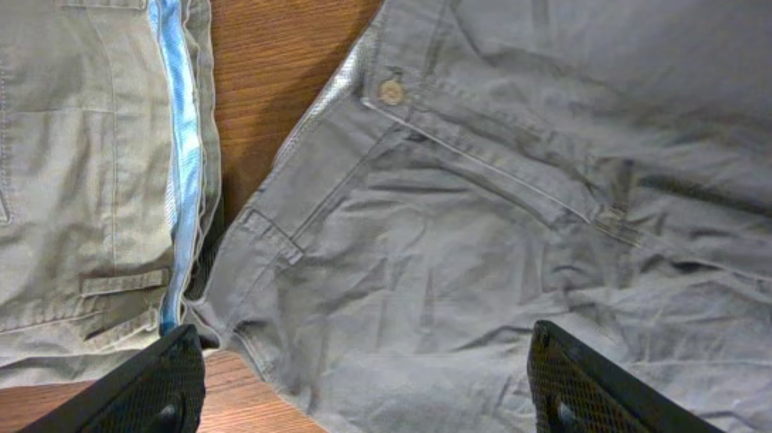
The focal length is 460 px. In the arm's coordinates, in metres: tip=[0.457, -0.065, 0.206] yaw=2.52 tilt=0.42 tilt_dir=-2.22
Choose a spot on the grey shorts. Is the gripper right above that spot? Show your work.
Grey shorts: pixel (548, 163)
Spot straight below the gripper: (366, 224)
Gap right in the image ~ 0.122 m
Gap up in the image ~ 0.042 m
Image right, in the arm's axes = (cos(yaw), sin(yaw)) = (cos(2.52), sin(2.52)) = (-0.813, 0.582)
Image up, in the arm's axes = (-sin(yaw), cos(yaw)) = (-0.582, -0.813)
Move = gap right * image right + gap up * image up = 0.122 * (-0.813, 0.582) + 0.042 * (-0.582, -0.813) = (-0.124, 0.037) m
Target = tip + move = (0.457, -0.065) + (-0.124, 0.037) = (0.333, -0.028) m
Distance to move = sqrt((-0.124)**2 + 0.037**2) = 0.129 m
Lined up (within 0.02 m)? 0.129 >= 0.02, so no
